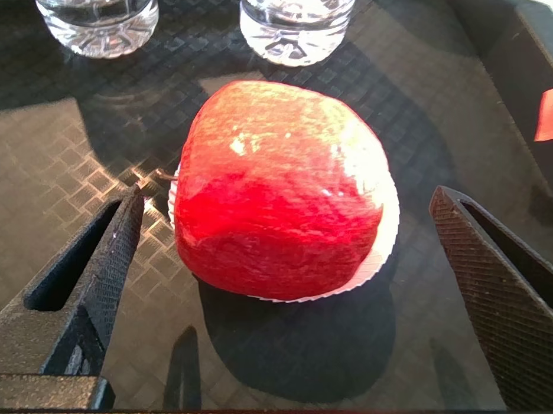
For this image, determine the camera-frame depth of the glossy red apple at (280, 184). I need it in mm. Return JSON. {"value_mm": 105}
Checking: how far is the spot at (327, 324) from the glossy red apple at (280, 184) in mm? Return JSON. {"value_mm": 82}
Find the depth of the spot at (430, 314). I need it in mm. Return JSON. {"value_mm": 169}
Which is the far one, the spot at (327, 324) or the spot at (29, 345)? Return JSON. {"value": "spot at (327, 324)"}
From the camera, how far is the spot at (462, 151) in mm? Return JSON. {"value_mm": 214}
